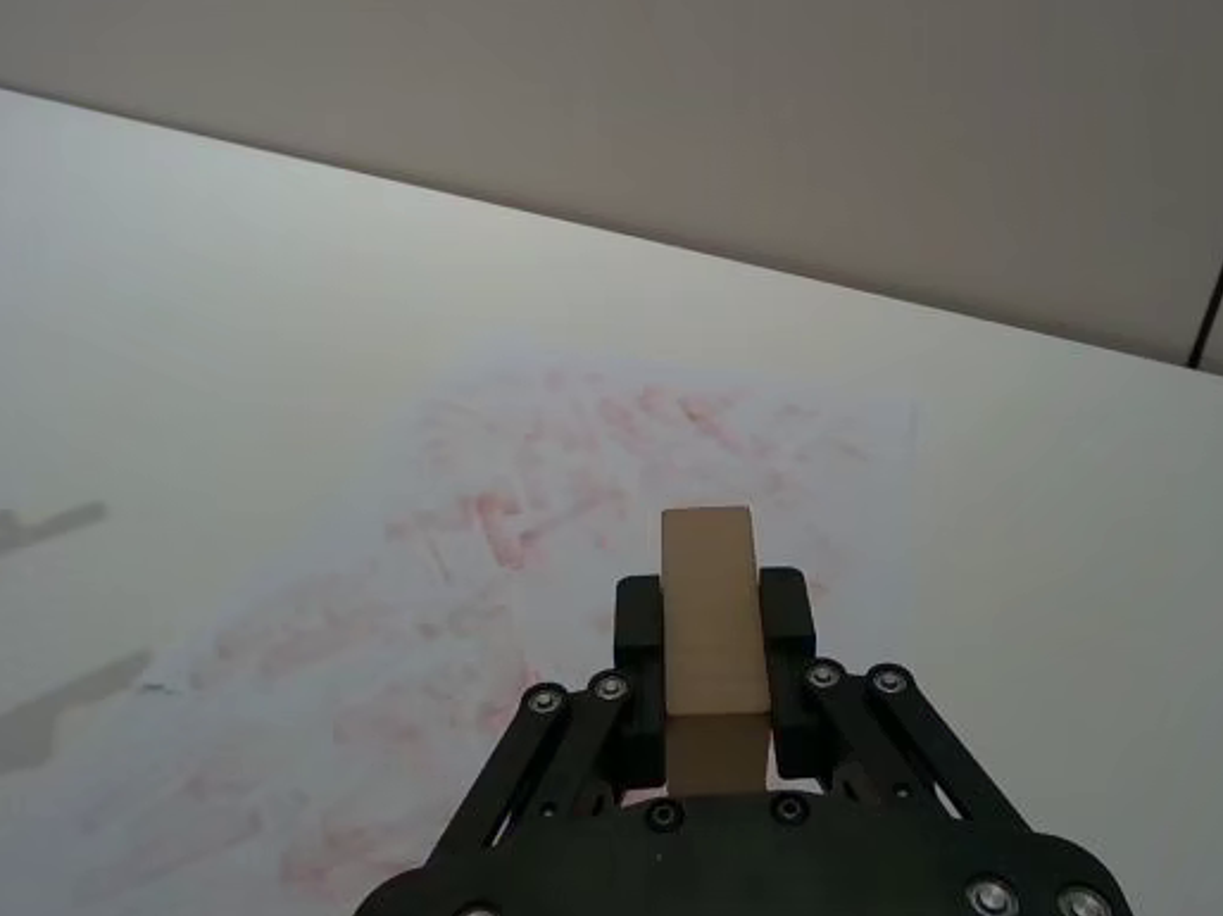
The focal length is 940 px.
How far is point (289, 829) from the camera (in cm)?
23.7
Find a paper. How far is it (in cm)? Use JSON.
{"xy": [298, 750], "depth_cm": 25.6}
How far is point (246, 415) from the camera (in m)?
0.386
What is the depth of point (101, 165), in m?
0.612
